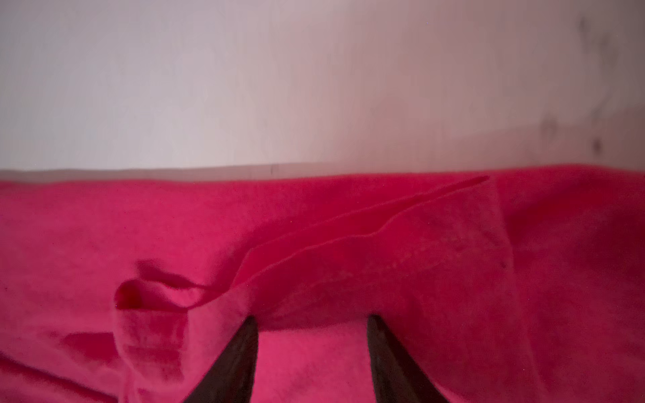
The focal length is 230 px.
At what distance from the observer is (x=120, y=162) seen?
12.6 centimetres

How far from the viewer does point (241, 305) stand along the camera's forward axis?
3.88 inches

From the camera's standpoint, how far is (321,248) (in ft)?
0.30

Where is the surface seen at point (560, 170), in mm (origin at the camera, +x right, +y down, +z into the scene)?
(82, -9, 75)

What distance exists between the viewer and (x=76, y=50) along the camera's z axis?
0.13 m

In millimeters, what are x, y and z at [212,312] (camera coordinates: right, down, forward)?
(-47, 49, 105)

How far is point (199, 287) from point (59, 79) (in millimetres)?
145

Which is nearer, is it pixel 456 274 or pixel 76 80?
pixel 456 274

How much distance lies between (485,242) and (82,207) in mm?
200

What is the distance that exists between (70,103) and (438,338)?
0.22 meters

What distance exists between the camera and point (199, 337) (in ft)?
0.36

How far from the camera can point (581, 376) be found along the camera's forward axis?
79 mm

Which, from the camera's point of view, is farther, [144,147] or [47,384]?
[47,384]

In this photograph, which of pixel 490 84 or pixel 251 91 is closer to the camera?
pixel 490 84

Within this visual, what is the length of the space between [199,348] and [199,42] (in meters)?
0.14

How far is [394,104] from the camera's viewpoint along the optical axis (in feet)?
0.29

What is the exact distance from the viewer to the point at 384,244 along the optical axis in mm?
88

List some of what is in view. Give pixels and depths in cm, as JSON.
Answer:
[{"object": "magenta-pink t-shirt", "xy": [348, 244], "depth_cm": 9.0}]
